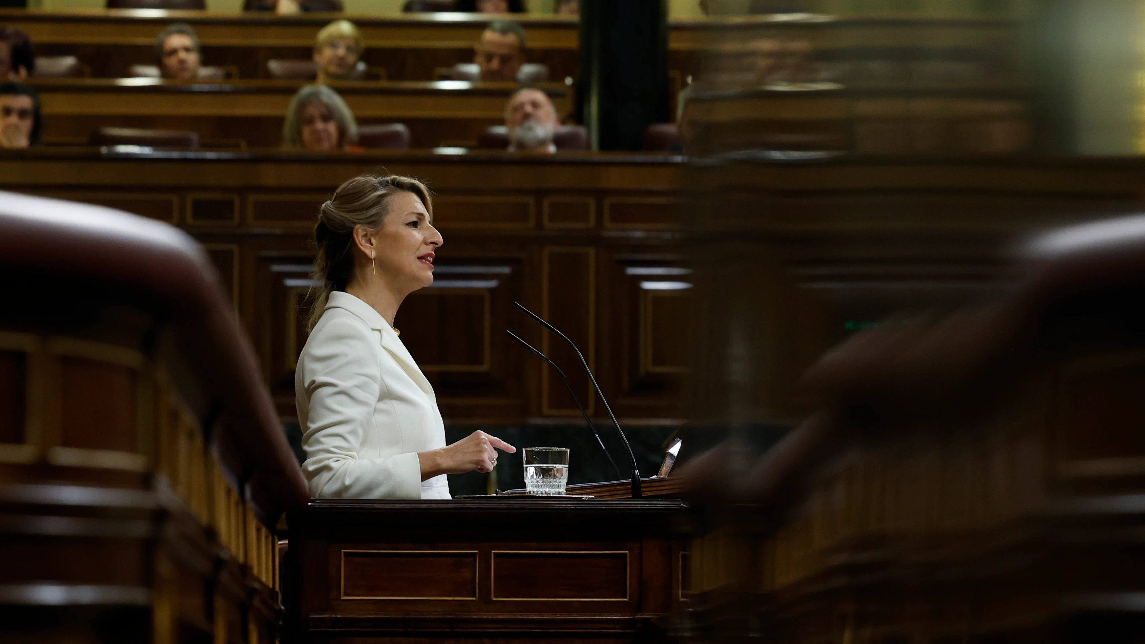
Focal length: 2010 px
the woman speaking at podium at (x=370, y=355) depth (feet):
13
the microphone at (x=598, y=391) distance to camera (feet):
14
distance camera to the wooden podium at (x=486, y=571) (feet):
12
